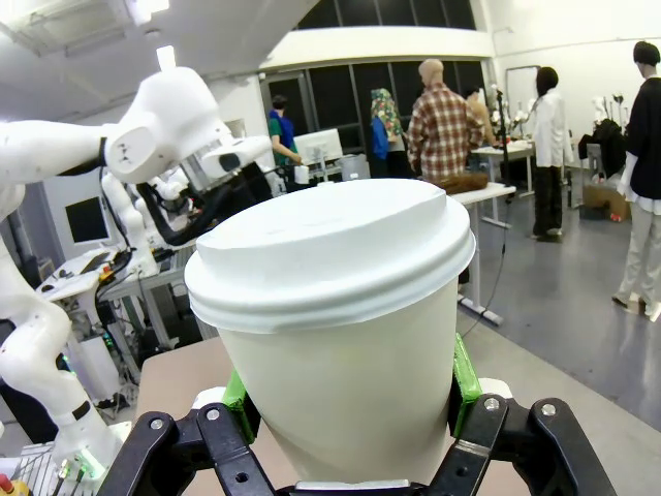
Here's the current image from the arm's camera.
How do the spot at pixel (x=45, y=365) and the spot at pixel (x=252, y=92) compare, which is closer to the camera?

the spot at pixel (x=45, y=365)

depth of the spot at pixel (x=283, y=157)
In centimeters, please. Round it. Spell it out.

four hundred twenty-eight centimetres

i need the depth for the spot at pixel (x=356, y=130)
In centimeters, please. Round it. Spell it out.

six hundred fifty-eight centimetres

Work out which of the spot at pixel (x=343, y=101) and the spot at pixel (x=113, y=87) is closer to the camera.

the spot at pixel (x=113, y=87)

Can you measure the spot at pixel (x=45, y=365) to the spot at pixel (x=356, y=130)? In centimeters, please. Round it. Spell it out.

six hundred fifty-eight centimetres

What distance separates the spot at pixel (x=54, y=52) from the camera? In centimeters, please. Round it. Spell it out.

two hundred eighteen centimetres

